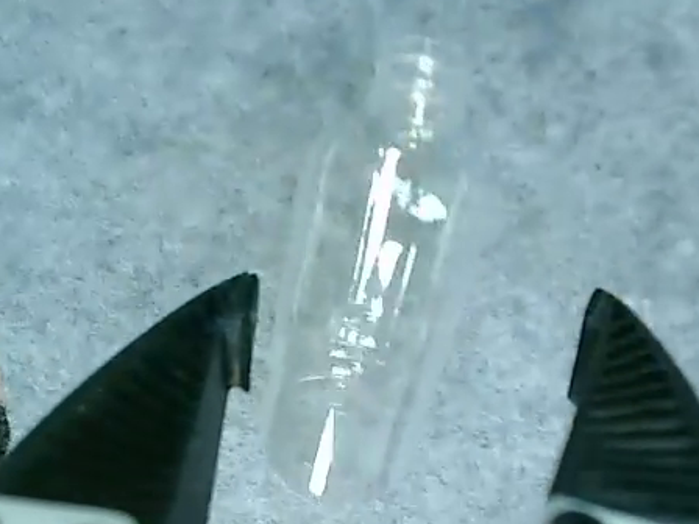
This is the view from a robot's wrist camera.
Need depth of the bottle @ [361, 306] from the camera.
About 18.7 cm
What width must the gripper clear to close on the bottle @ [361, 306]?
About 3.9 cm
